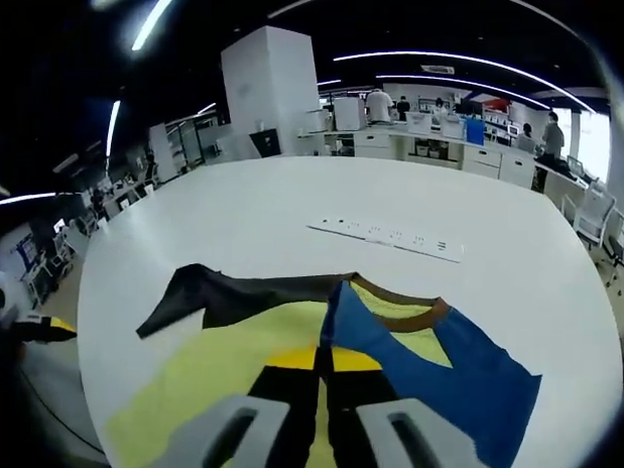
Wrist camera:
The table located at column 238, row 208 closer than 1300 mm to the lens? Yes.
which one closer to camera, the dark sleeve located at column 233, row 291 or the blue sleeve located at column 429, row 369? The blue sleeve is in front.
How far off is pixel column 428, row 102 from whoever took this picture? It's roughly 4465 mm from the lens.
Say which is nearer to the lens: the white power strip located at column 389, row 237 or the yellow shirt located at column 228, row 378. The yellow shirt sits closer.
dist the dark sleeve located at column 233, row 291 to the white power strip located at column 389, row 237? It's about 275 mm.
What's the camera's distance to pixel column 261, row 246? It's roughly 401 mm from the lens.
Of pixel column 250, row 112 and pixel column 476, row 352, which lies nearer to the camera? Pixel column 476, row 352 is closer to the camera.
i need the depth for pixel column 240, row 206 Maybe 605 mm.
